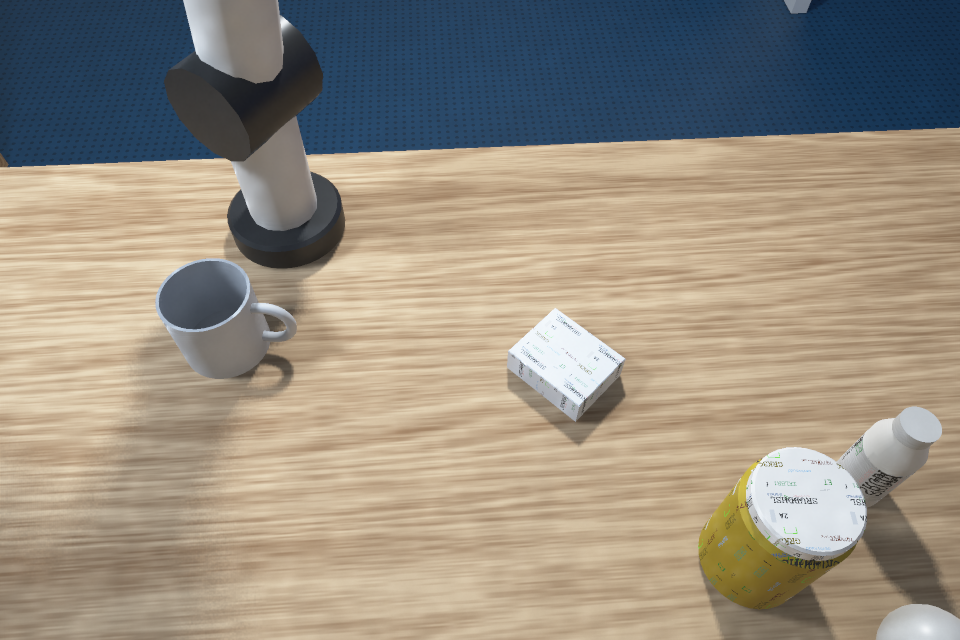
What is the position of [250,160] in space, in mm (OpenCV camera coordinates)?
(-215, -150, 673)

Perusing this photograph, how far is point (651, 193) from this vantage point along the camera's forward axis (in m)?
0.836

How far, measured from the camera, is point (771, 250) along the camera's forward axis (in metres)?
0.787

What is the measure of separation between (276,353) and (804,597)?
515 millimetres

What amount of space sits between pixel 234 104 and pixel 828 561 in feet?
1.841

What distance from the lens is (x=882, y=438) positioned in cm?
55.9

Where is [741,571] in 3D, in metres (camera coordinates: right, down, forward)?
(0.192, 0.184, 0.526)

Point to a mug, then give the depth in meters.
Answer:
(209, 305), 0.718 meters

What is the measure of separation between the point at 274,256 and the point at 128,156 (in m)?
1.275

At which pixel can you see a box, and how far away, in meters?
(565, 363), 0.666 meters

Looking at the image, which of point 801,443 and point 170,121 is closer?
point 801,443

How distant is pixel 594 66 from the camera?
2004 millimetres

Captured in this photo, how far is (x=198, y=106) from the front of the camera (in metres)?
0.617

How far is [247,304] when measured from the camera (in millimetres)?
646

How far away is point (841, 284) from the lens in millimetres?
761

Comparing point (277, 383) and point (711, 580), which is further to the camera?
point (277, 383)

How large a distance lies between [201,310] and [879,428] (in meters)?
0.619

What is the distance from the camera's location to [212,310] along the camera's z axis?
726 mm

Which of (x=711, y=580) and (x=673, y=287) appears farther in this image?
(x=673, y=287)
